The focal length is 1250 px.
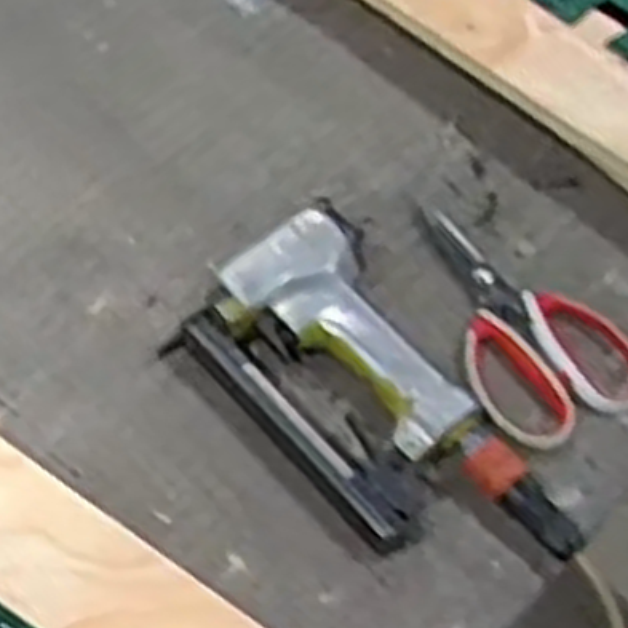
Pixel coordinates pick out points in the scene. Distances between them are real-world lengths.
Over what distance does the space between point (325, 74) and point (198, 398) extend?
0.281 metres

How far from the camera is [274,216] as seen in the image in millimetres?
822

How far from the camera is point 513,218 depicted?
84.3cm

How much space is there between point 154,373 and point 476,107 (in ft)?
0.991

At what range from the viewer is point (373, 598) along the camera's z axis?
675 mm

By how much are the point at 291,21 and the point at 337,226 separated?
229 mm

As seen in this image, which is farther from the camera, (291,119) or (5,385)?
(291,119)

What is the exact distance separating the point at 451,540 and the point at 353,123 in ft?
1.011

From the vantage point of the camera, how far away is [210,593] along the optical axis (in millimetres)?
646

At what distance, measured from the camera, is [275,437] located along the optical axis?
709 mm

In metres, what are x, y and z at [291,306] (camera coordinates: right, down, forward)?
(-0.014, -0.005, 0.753)

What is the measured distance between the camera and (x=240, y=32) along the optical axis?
91.0cm

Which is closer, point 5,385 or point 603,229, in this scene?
point 5,385

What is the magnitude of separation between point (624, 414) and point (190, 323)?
0.844 feet

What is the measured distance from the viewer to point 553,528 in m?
0.687

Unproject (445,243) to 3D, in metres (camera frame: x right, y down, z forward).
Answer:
(0.081, -0.044, 0.805)

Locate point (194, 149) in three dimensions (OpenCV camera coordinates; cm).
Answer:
(-8.2, -11.1, 84.7)

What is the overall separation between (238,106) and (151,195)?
0.095 metres

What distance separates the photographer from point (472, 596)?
2.225 ft

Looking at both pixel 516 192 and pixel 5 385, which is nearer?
pixel 5 385

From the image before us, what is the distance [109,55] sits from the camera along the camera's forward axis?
0.892 m
